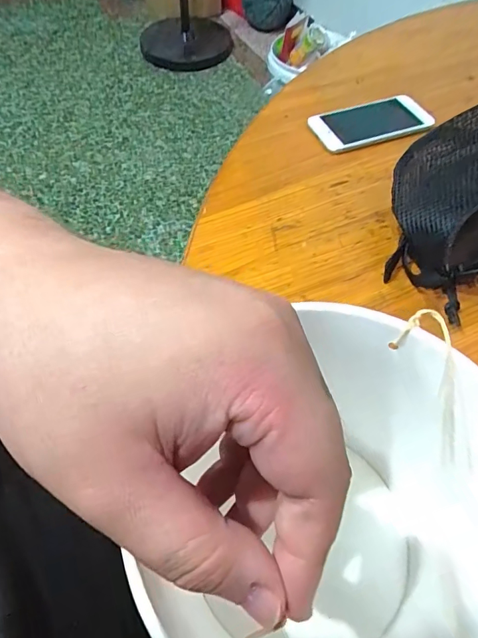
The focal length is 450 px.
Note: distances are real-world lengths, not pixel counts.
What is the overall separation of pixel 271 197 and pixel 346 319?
0.259m

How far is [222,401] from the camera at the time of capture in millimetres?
110

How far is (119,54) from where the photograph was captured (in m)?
2.033

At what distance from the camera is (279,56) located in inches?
57.29

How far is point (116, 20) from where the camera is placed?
86.66 inches

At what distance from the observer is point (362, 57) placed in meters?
0.566

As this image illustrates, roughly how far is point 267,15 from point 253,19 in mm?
67

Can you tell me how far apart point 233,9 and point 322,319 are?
7.480 feet

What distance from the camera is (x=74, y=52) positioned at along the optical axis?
6.830ft

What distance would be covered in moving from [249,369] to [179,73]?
207.8cm

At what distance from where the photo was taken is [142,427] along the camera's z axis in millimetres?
113

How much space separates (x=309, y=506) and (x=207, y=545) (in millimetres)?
30

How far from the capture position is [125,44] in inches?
81.12

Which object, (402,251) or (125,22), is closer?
(402,251)

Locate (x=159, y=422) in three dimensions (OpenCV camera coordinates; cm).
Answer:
(-2.0, 2.6, 11.3)

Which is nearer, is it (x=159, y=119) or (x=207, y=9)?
(x=159, y=119)

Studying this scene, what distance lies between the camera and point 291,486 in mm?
118

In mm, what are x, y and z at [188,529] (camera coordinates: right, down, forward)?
(-14, 57, 121)

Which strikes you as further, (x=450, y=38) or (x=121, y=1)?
(x=121, y=1)

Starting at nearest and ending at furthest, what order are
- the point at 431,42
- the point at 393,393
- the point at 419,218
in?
the point at 393,393, the point at 419,218, the point at 431,42

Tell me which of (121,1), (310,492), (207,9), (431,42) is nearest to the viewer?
(310,492)

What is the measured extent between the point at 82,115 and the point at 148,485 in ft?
6.439

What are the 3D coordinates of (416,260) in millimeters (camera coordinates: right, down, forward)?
(145, -48, 365)
